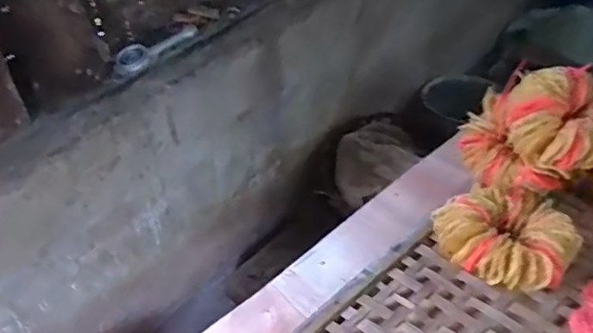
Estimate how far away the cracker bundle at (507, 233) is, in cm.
81.5
